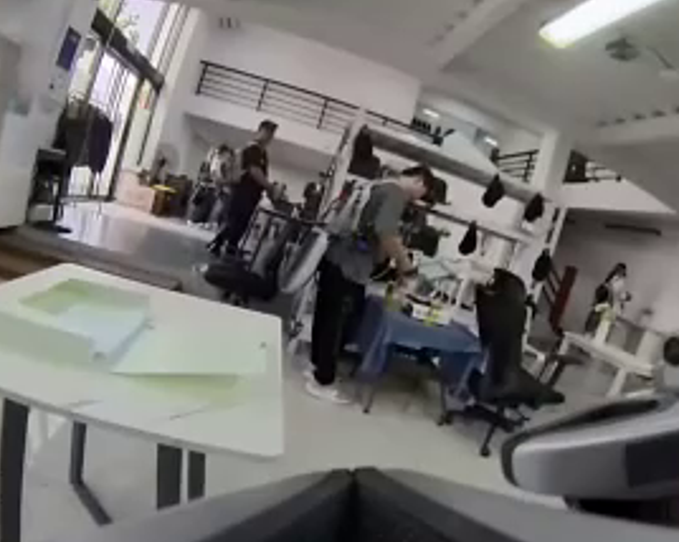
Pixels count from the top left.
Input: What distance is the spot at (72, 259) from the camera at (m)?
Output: Roughly 2.87 metres.
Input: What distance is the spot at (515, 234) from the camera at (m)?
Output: Roughly 3.19 metres.
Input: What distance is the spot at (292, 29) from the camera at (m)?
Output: Roughly 3.06 metres.
